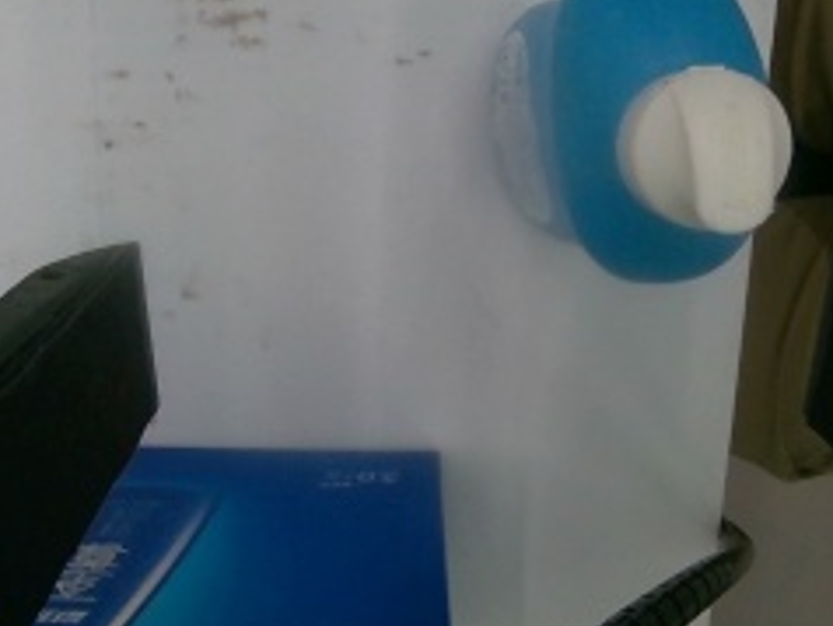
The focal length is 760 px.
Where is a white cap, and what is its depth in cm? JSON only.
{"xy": [705, 131], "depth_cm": 14.9}
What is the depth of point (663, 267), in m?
0.18
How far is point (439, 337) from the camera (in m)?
0.36
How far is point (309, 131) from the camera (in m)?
0.34
